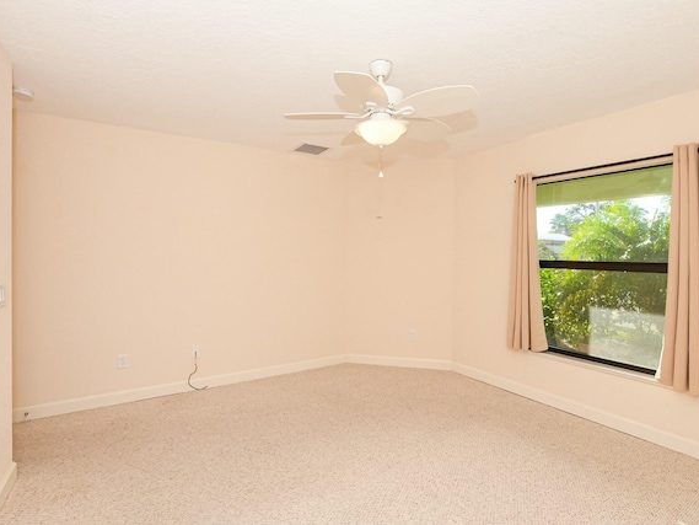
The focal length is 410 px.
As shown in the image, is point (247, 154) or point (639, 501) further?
point (247, 154)

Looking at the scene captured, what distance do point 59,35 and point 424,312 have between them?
400cm

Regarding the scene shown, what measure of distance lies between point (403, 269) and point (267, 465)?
2825mm

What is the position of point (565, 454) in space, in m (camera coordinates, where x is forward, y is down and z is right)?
(2.80, 1.30, 1.46)

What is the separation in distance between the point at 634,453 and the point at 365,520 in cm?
201

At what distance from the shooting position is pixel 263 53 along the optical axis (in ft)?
7.45

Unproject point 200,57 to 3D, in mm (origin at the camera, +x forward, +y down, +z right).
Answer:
(2325, -1155, -837)

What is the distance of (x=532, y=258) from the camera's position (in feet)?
12.4

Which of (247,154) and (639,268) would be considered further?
(247,154)

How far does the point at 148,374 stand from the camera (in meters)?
3.81

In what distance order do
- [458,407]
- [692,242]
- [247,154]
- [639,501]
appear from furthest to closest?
[247,154]
[458,407]
[692,242]
[639,501]

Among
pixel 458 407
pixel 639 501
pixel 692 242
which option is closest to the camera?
pixel 639 501

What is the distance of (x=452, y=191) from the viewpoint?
4.73m

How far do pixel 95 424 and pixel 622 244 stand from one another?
14.3ft

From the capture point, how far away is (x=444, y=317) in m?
4.78

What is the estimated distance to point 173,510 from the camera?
7.04 feet

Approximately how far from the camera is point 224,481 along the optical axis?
7.95ft

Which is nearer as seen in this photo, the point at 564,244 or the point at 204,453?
the point at 204,453

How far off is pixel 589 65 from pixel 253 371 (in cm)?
387

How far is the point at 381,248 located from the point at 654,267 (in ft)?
8.77

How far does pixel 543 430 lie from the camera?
3.17 metres

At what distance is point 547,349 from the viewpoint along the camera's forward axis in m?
3.83

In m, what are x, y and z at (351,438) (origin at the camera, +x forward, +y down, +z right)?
(3.01, 1.28, 0.02)
